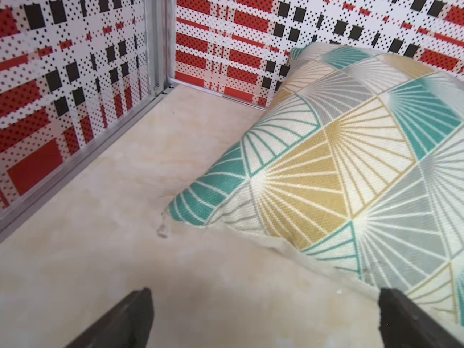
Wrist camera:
How far from the tips of my gripper is the patterned cushion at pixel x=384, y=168, in inches?
That's about 5.6 in.
